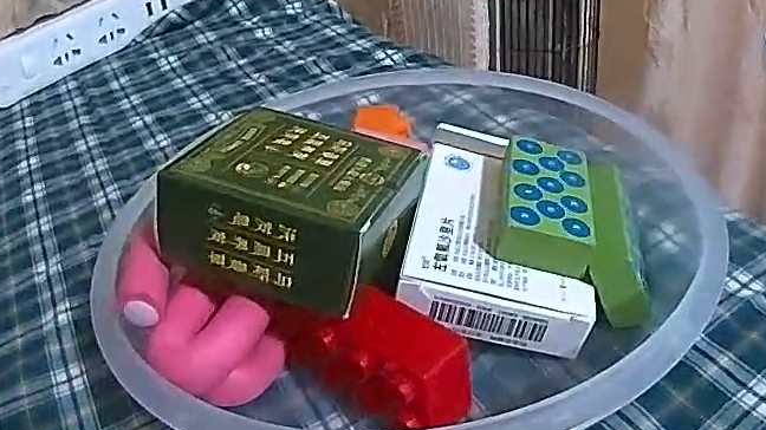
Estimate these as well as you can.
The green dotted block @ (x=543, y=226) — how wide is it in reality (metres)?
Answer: 0.032 m.
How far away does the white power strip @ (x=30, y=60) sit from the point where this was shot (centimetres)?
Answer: 46.0 cm.
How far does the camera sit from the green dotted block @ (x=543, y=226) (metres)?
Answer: 0.232 m.
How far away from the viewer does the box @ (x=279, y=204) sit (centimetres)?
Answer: 19.7 cm.
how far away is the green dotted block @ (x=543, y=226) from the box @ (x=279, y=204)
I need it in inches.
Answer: 3.3 in.
